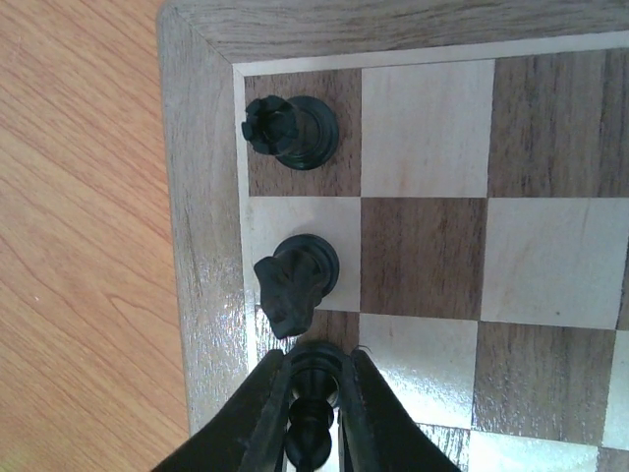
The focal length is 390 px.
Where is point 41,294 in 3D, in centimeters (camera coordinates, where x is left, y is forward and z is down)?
(11.3, 15.8, 2.4)

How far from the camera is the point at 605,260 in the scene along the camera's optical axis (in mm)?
86

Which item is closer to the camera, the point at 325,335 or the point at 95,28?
the point at 325,335

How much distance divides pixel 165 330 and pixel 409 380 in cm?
9.4

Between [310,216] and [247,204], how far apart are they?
0.058 feet

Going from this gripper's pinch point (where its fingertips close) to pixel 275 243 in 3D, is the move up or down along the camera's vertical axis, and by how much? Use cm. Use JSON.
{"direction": "up", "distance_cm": 3.2}

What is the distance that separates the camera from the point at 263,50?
0.313 feet

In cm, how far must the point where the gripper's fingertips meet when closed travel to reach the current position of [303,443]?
1.8

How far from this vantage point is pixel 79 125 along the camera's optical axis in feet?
0.46

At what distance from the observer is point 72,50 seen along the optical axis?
13.5 centimetres

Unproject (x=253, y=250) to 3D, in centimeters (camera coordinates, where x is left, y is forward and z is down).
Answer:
(1.7, 10.6, 0.4)

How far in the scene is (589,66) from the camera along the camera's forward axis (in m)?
0.08

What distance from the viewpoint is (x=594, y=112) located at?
8.1 centimetres

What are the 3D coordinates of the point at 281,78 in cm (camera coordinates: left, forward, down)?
(0.8, 9.5, -3.9)

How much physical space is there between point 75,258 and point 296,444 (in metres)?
0.12

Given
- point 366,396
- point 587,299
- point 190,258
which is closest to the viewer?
point 366,396

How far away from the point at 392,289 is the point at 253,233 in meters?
0.04

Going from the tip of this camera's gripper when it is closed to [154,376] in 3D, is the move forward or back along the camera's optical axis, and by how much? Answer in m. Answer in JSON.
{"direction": "forward", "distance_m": 0.057}

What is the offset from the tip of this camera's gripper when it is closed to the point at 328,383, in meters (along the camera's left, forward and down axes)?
(-0.002, 0.000, 0.003)

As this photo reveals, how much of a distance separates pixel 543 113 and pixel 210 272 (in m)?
0.09

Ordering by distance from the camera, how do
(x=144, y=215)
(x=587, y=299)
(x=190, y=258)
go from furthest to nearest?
1. (x=144, y=215)
2. (x=190, y=258)
3. (x=587, y=299)

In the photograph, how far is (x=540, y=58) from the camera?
0.269ft

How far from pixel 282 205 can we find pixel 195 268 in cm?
3.3

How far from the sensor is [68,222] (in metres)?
0.15

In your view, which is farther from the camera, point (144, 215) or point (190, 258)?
point (144, 215)

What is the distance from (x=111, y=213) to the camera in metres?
0.14

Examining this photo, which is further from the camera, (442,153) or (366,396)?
(442,153)
